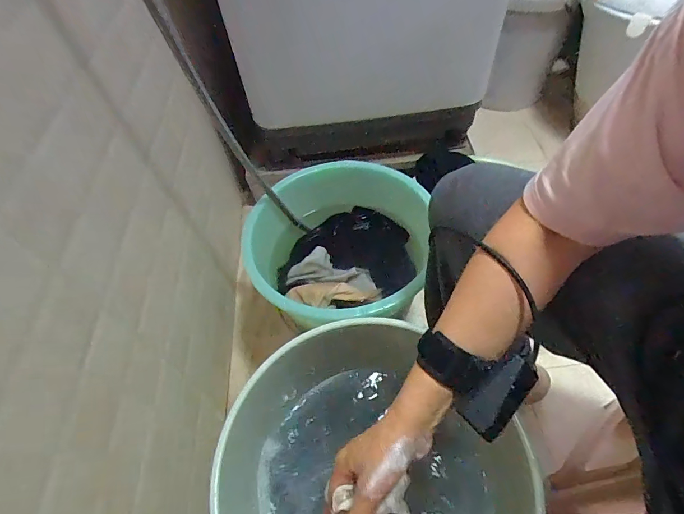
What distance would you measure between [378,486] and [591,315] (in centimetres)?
27.9

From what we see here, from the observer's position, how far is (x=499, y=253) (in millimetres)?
345

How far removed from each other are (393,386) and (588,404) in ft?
1.343

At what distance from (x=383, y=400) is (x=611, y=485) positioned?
0.314 metres

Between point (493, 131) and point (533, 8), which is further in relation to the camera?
point (493, 131)

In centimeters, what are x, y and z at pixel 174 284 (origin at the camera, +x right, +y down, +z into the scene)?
(-29.6, 4.9, 68.1)

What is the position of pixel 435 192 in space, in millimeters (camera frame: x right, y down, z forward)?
(113, -77, 462)

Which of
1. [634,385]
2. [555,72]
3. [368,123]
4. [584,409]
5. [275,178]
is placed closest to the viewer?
[634,385]

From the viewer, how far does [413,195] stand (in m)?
0.753

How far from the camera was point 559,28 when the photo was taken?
1055mm

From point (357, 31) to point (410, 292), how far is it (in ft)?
1.391

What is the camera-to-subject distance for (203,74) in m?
0.744

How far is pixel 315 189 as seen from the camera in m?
0.779

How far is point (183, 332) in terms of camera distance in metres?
0.709

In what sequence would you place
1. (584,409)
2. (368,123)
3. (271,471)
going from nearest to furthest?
(271,471) < (584,409) < (368,123)

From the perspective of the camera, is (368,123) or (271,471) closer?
(271,471)

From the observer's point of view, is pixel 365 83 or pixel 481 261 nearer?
pixel 481 261

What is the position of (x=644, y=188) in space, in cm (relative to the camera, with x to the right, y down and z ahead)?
(20.5, -4.6, 26.0)

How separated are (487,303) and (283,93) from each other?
24.46 inches

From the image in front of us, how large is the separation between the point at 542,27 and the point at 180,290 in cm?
110.6

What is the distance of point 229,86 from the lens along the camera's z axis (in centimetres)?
79.0

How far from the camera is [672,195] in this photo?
0.839 ft

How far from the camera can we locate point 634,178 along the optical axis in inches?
10.21
